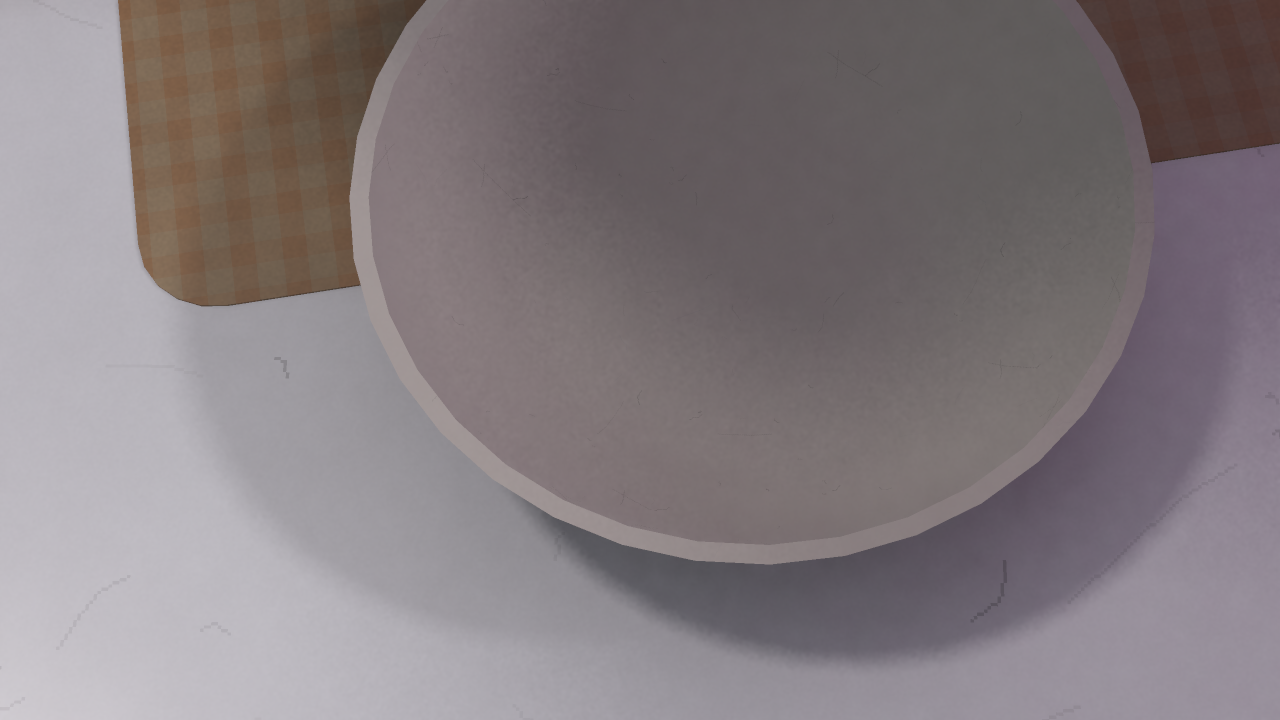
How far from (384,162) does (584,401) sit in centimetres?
5.0

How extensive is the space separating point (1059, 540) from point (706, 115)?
9.4cm

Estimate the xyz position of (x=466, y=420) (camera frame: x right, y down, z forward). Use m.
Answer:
(-0.026, 0.009, 0.352)

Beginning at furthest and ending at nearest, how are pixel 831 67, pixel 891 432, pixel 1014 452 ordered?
1. pixel 831 67
2. pixel 891 432
3. pixel 1014 452

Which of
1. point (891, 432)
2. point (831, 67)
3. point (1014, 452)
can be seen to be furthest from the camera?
point (831, 67)

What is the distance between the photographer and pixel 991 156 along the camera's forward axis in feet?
1.273

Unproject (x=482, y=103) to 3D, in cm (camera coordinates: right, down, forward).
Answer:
(-2.6, -4.3, 38.8)

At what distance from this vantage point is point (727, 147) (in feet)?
1.305

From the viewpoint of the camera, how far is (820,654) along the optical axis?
36.5 centimetres

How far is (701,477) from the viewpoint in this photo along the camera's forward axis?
368 millimetres

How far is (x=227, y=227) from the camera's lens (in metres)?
0.398

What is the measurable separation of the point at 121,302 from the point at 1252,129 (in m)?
0.195

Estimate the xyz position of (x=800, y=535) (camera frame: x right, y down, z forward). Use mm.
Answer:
(24, 26, 345)

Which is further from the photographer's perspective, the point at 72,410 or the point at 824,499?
the point at 72,410

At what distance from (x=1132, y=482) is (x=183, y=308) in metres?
0.160

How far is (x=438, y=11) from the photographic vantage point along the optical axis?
37.8 centimetres

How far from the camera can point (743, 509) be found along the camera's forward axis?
14.15 inches

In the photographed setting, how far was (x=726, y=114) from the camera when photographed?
1.313ft

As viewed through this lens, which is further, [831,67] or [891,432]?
[831,67]

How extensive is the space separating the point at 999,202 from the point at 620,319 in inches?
2.58

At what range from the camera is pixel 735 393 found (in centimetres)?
37.9

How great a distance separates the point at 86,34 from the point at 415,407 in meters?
0.095
